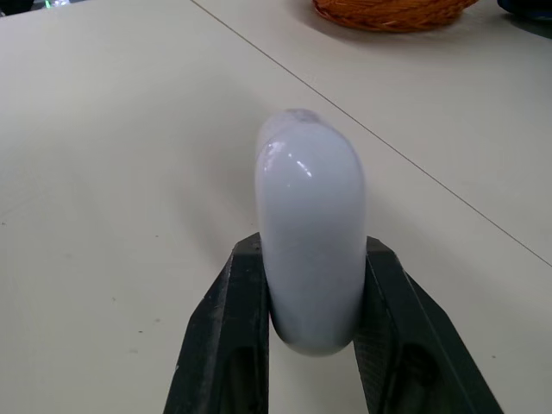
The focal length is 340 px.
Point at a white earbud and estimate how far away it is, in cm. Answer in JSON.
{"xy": [309, 177], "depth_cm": 6.2}
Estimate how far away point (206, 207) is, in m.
0.22
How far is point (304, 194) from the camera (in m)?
0.06
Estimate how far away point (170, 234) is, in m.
0.21
